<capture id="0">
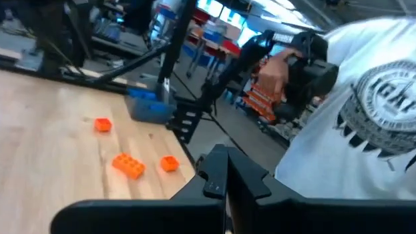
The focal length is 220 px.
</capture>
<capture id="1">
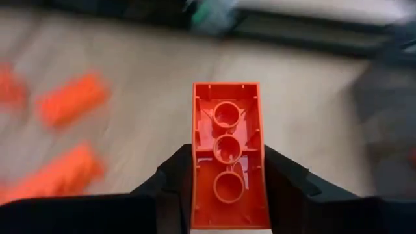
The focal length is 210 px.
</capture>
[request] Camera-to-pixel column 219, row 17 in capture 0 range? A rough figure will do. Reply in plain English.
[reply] Pixel column 219, row 17 in capture 0 is at a depth of 474 cm.
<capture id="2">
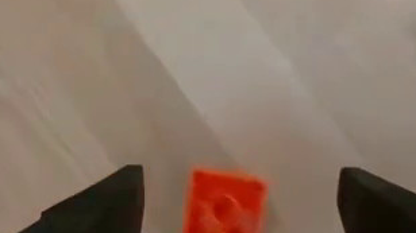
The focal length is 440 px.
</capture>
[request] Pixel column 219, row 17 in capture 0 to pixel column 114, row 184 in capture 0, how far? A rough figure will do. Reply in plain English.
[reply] As the crow flies, pixel column 219, row 17 in capture 0 to pixel column 114, row 184 in capture 0 is 491 cm.
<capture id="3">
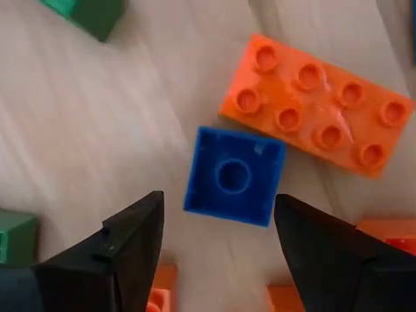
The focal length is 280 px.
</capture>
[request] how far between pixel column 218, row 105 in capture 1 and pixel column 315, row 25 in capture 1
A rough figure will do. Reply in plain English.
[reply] Between pixel column 218, row 105 in capture 1 and pixel column 315, row 25 in capture 1, the distance is 28 cm.
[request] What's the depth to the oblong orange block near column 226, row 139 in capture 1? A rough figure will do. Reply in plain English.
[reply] The distance from the camera to the oblong orange block near column 226, row 139 in capture 1 comes out to 10 cm.
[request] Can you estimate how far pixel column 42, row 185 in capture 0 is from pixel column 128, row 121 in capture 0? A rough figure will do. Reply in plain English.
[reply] The distance separating pixel column 128, row 121 in capture 0 and pixel column 42, row 185 in capture 0 is roughly 32 cm.
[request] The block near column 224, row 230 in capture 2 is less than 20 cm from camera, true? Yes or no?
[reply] Yes
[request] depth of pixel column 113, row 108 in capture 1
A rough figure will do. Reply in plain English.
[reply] Pixel column 113, row 108 in capture 1 has a depth from the camera of 23 cm.
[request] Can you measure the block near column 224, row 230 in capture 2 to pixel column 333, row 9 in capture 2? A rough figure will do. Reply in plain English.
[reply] Straight-line distance, the block near column 224, row 230 in capture 2 to pixel column 333, row 9 in capture 2: 10 cm.
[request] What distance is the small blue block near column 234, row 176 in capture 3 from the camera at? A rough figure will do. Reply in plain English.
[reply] The small blue block near column 234, row 176 in capture 3 sits 11 cm from the camera.
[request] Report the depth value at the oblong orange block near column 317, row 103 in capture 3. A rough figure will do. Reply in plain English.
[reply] Looking through the camera, the oblong orange block near column 317, row 103 in capture 3 is about 10 cm away.
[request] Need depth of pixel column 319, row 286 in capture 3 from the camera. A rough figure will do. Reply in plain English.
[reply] From the lens, pixel column 319, row 286 in capture 3 is about 8 cm away.
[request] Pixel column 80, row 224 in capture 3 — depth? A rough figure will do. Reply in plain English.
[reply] Pixel column 80, row 224 in capture 3 sits 13 cm from the camera.
